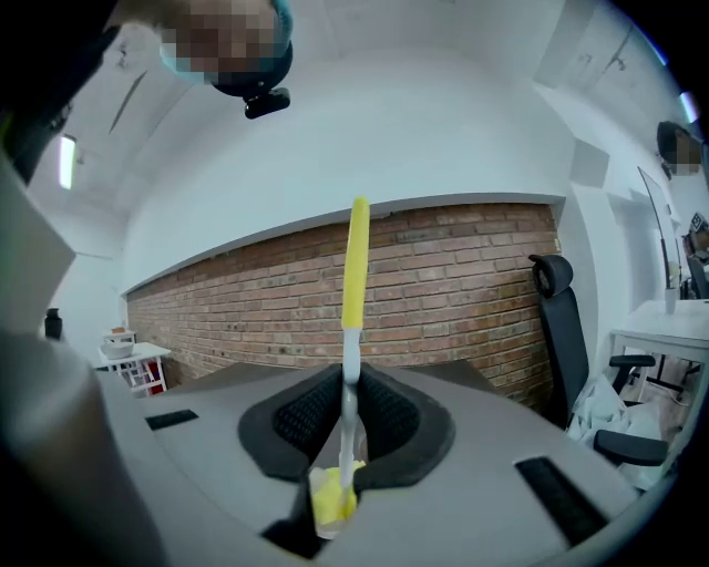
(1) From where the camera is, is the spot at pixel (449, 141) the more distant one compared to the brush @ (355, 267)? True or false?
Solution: True.
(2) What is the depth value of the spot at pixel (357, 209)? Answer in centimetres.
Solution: About 11.4 centimetres from the camera.
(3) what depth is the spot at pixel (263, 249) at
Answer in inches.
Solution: 33.6 inches.
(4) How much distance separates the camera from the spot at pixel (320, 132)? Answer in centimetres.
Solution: It's roughly 67.6 centimetres from the lens.
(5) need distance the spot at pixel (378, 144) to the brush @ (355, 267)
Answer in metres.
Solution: Straight line: 0.782 metres.
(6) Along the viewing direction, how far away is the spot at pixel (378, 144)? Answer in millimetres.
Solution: The depth is 613 millimetres.
